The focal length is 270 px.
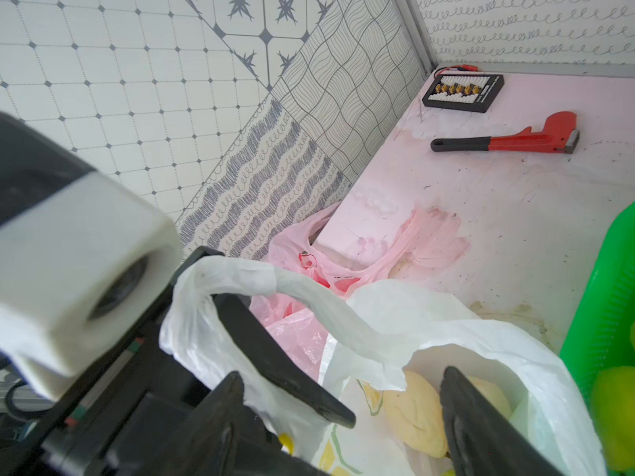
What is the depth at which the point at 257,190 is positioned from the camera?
22.86 inches

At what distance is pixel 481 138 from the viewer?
44.0 centimetres

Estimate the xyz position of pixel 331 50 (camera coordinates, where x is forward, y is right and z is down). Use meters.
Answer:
(0.531, 0.031, -0.354)

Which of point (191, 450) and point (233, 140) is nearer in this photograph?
point (191, 450)

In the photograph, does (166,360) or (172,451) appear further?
(166,360)

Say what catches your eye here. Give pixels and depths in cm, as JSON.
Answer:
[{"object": "wrench", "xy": [509, 139], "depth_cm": 40.7}]

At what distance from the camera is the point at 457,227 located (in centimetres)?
42.4

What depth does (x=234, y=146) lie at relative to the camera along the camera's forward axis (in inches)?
20.52

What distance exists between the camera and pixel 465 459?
3.06 inches

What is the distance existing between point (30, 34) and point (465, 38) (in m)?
0.700

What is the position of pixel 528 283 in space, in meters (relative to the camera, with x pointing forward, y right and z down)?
(0.333, 0.281, 0.057)

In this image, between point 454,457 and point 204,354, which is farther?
point 204,354

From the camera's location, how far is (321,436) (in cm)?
13.2

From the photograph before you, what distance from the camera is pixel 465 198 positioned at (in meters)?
0.433

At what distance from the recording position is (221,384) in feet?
0.288

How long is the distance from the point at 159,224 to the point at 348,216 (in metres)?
0.538

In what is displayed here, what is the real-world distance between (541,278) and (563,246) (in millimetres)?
48

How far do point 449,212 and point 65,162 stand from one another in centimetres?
47.7
